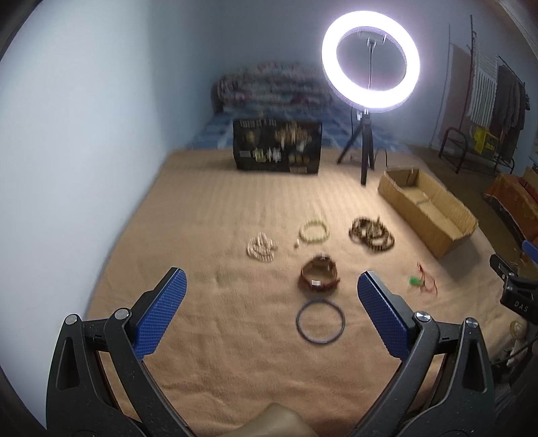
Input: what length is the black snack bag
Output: about 0.234 metres
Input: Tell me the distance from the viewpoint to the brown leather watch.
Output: about 0.323 metres
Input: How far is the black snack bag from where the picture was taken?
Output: about 0.531 metres
